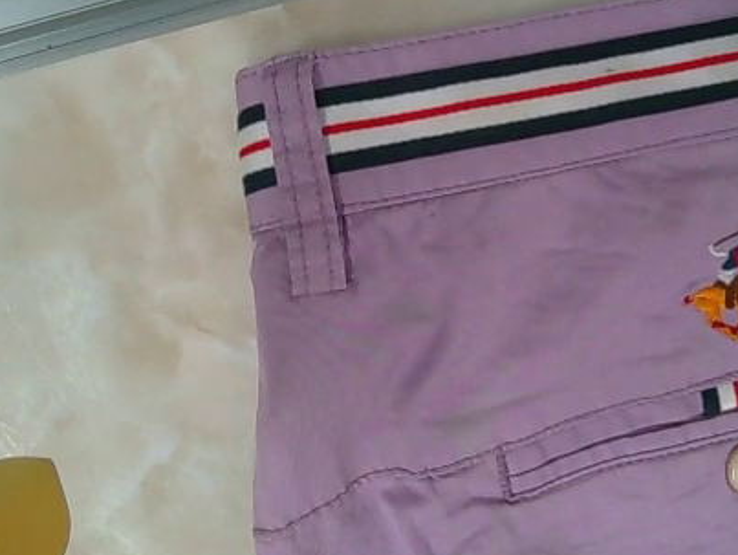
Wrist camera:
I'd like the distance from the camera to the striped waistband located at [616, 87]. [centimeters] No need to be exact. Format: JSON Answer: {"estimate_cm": 19}
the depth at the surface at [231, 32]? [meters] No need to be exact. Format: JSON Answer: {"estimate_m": 0.18}
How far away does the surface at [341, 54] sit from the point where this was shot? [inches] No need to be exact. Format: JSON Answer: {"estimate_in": 7}
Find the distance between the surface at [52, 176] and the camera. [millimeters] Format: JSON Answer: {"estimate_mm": 179}
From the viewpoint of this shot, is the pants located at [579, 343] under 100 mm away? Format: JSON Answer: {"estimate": false}
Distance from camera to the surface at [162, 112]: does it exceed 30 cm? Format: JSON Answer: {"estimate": false}
